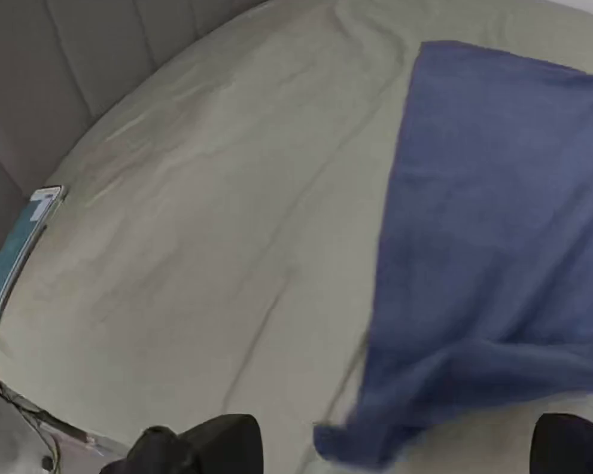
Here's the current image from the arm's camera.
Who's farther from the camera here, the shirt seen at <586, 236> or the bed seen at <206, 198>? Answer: the bed
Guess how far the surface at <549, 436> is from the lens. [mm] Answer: around 69 mm
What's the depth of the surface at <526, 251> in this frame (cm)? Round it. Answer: around 18 cm
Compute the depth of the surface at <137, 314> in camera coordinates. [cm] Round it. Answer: around 22 cm
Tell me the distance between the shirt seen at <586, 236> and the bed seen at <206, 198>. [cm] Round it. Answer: around 29 cm
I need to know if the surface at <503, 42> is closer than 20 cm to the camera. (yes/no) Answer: no
